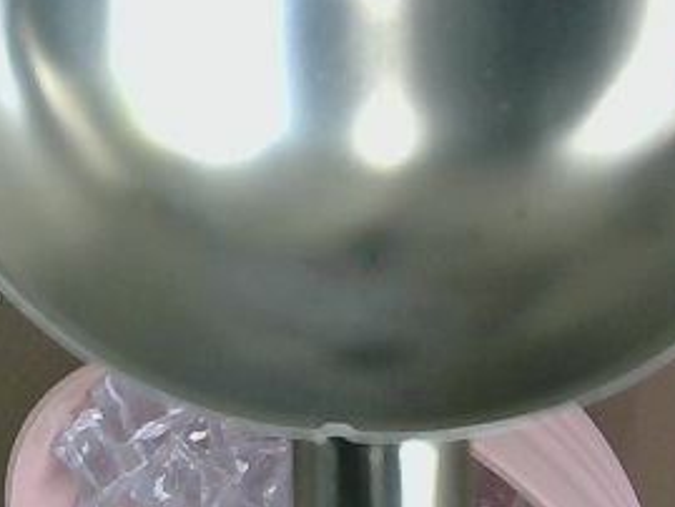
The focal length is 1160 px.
<question>What distance separates the spot at x=555, y=136 from the camera, in mm? Just the number.</question>
<answer>146</answer>
<question>how far is it the spot at x=626, y=99 to the spot at x=415, y=297
Use mm. Just the number.</question>
<answer>37</answer>
<question>Is the spot at x=302, y=96 nearer than 100 millimetres to the camera or not? (yes/no)</question>
<answer>No.</answer>
<question>Is the spot at x=139, y=79 less than 60 millimetres from the camera? (yes/no)</question>
<answer>No.</answer>
